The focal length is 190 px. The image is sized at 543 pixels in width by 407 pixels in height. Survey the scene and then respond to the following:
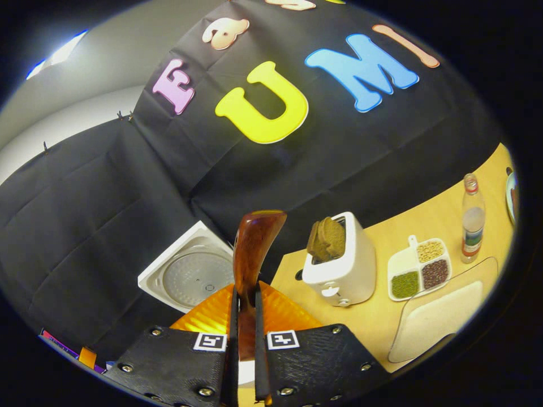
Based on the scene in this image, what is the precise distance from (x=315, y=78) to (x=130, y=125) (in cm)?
116.0

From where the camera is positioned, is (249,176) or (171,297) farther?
(249,176)

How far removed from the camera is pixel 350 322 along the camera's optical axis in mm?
321

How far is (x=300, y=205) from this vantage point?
0.74 metres

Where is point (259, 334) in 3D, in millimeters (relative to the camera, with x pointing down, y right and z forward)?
(74, -2, 68)

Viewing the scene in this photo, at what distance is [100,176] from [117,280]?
67.1 cm

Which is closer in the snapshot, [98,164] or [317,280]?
[317,280]

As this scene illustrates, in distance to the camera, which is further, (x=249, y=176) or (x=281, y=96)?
(x=249, y=176)

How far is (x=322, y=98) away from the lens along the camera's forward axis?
1.626ft

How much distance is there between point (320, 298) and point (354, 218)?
0.29 meters

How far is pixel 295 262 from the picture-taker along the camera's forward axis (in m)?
0.74

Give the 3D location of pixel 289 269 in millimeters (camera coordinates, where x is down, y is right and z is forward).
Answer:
(313, 85, 714)

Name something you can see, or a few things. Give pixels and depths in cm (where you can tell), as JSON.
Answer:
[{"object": "pale board", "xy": [438, 319]}, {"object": "white toaster", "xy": [340, 265], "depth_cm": 33.2}, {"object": "table", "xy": [447, 220]}, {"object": "small bottle", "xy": [471, 223]}]

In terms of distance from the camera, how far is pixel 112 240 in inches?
25.73

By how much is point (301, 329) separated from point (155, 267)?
365 mm

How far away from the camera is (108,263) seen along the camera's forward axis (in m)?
0.60

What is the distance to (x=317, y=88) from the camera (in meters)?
0.48

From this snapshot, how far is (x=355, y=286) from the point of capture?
321 millimetres
